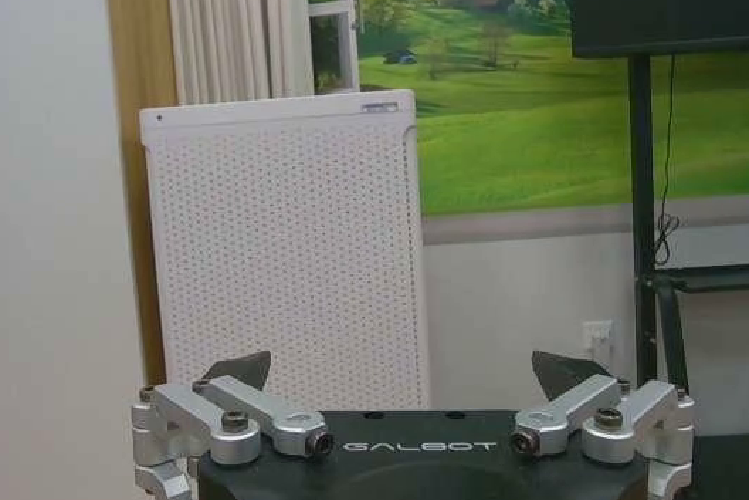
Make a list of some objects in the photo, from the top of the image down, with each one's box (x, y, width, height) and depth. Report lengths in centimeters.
white perforated panel: [142, 94, 286, 315], 112.9 cm
white wall socket: [583, 320, 31, 54], 163.1 cm

